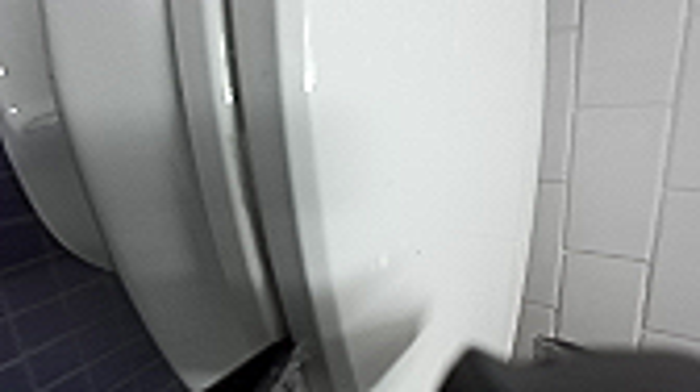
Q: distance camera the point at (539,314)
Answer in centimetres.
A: 48.0
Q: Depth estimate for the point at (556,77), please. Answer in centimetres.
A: 41.5
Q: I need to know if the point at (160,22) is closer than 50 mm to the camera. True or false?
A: false
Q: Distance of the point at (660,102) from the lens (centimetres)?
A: 36.8
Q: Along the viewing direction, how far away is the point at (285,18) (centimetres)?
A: 9.0
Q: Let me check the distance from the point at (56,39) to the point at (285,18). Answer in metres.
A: 0.083
